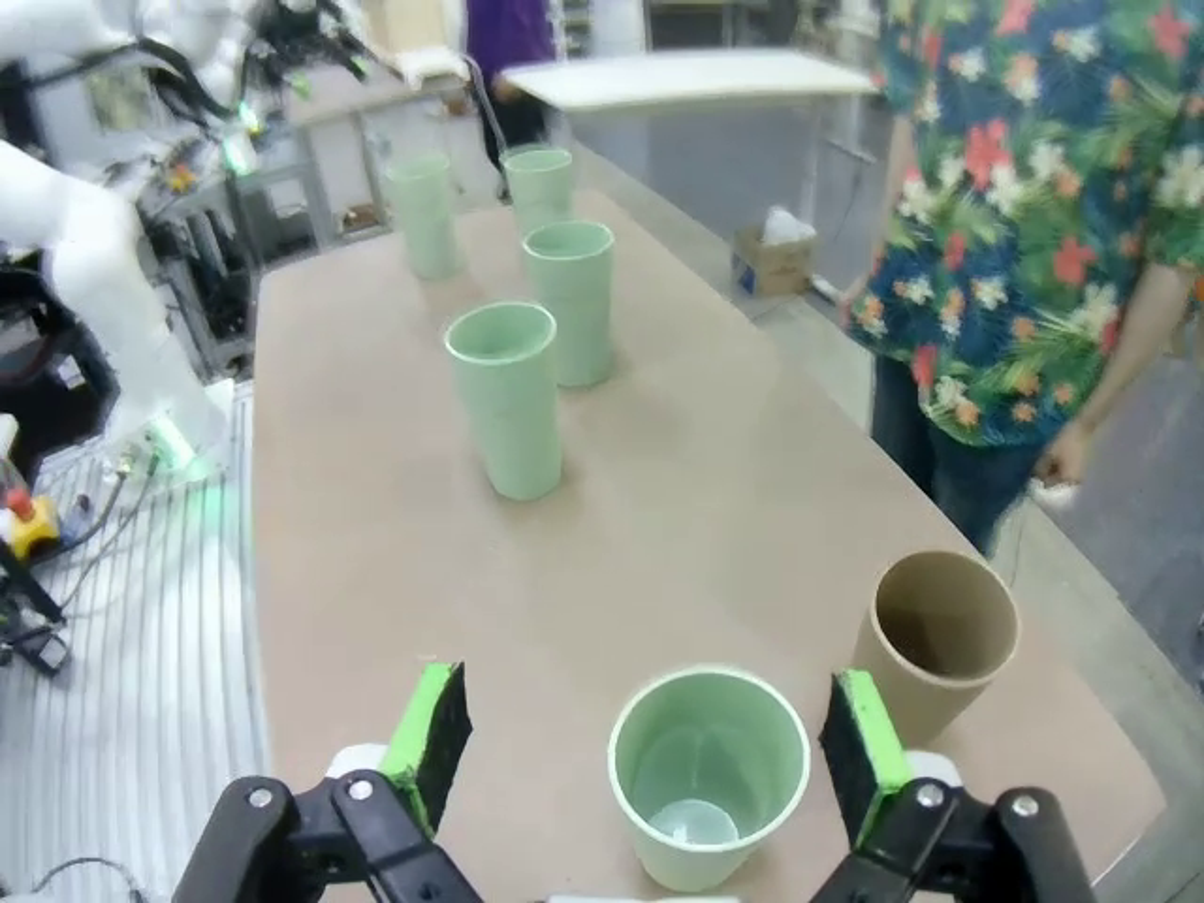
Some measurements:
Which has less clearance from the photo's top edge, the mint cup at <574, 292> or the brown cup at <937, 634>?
The mint cup
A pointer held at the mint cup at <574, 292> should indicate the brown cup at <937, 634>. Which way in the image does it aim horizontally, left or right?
Right
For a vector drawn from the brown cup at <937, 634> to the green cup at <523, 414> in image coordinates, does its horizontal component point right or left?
Left
